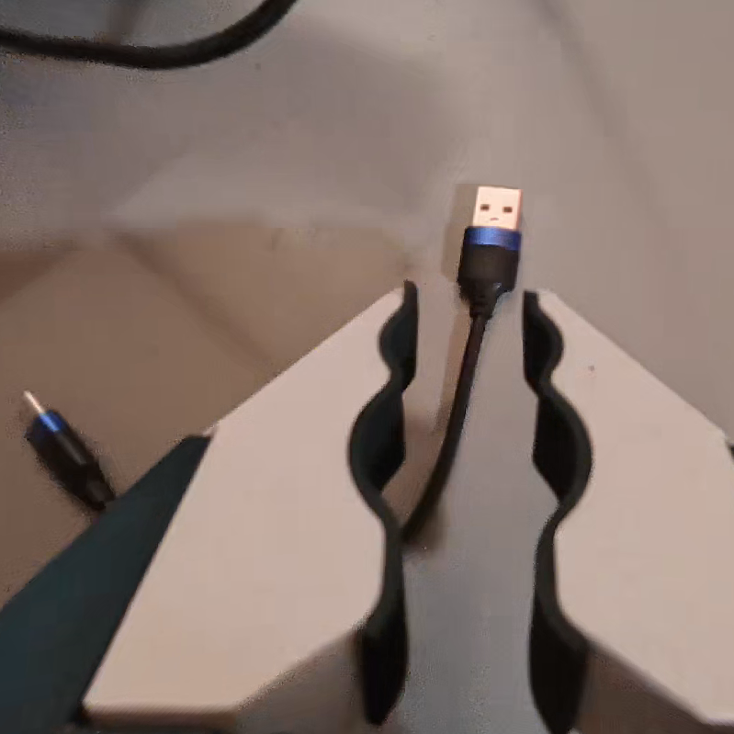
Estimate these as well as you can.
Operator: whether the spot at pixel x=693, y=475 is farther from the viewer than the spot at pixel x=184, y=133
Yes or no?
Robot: No
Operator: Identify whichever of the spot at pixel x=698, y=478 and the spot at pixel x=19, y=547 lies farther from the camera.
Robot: The spot at pixel x=19, y=547 is further.
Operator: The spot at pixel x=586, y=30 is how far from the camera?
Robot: Estimated at 8.4 inches.
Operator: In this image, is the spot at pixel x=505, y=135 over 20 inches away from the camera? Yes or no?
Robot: No
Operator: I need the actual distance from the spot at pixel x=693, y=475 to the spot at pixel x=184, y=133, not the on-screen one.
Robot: Straight line: 7.1 inches.
